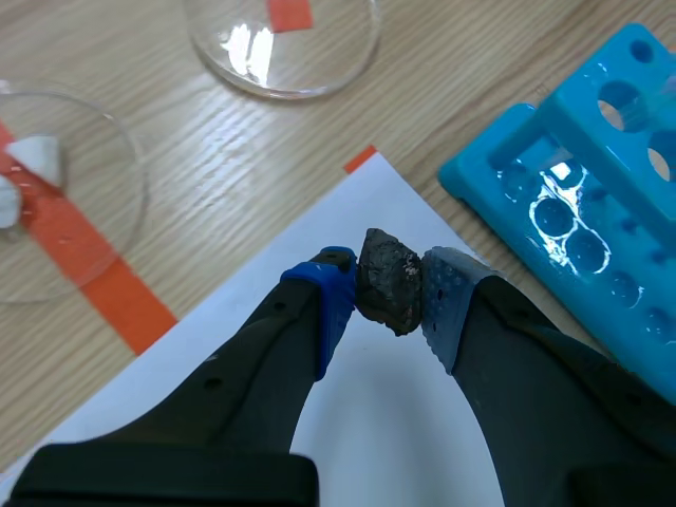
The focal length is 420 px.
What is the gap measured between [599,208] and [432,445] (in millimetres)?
130

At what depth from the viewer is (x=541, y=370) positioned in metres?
0.09

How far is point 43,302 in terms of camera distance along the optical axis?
0.16 m

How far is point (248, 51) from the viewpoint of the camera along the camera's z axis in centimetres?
19.3

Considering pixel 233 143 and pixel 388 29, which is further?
pixel 388 29

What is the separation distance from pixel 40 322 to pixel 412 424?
0.15m

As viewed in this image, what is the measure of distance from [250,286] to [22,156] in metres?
0.10

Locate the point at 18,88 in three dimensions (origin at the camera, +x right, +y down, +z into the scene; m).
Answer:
(-0.137, -0.073, 0.174)

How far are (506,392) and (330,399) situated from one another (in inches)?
3.34

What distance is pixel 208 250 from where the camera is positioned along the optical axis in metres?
0.17

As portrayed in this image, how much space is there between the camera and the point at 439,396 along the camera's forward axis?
175 millimetres

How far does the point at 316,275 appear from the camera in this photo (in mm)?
118

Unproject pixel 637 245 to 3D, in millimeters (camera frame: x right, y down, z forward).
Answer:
(135, -7, 188)

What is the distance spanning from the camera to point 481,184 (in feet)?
0.60

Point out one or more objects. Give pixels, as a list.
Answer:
- shallow round clear glass dish (342, 62)

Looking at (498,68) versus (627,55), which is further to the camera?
(498,68)

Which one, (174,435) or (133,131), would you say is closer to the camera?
(174,435)

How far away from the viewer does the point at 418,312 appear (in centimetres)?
14.9
